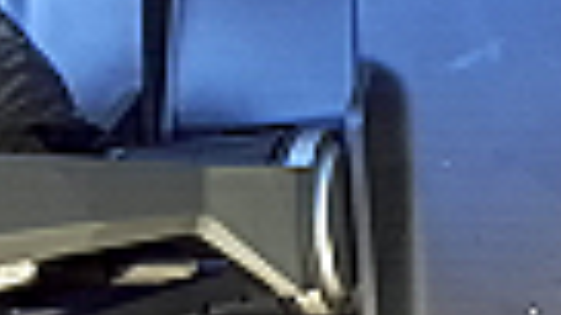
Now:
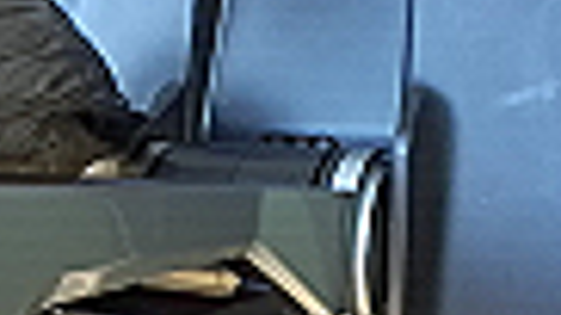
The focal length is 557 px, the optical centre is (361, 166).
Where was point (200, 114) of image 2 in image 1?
[159, 121]
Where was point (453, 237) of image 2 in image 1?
[417, 205]
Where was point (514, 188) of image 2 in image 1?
[471, 149]
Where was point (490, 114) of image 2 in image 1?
[439, 80]
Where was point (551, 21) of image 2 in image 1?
out of view
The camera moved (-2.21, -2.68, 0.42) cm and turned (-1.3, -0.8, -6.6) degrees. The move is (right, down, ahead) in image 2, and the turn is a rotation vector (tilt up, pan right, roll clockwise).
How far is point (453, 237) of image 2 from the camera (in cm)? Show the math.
Match in image 1: (417, 205)
Lens distortion: small
With the camera's turn undone = (417, 205) rotated by (1.3, 0.8, 6.6) degrees = (421, 199)
Disparity in y = 199 - 237 = -38 px
Pixels from centre = 199 - 166 = 33 px
Depth = (focal length * move down - pixels from centre * move ahead) / disparity = (557 * (-2.68) - 33 * 0.42) / (-38) = (-1492.76 - 13.86) / (-38) = -1506.62 / (-38) = 39.6 cm
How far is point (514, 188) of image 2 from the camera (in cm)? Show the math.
Match in image 1: (471, 149)
Lens distortion: small
With the camera's turn undone = (471, 149) rotated by (1.3, 0.8, 6.6) degrees = (481, 150)
Disparity in y = 150 - 188 = -38 px
Pixels from centre = 150 - 166 = -16 px
Depth = (focal length * move down - pixels from centre * move ahead) / disparity = (557 * (-2.68) - (-16) * 0.42) / (-38) = (-1492.76 - (-6.72)) / (-38) = -1486.04 / (-38) = 39.1 cm
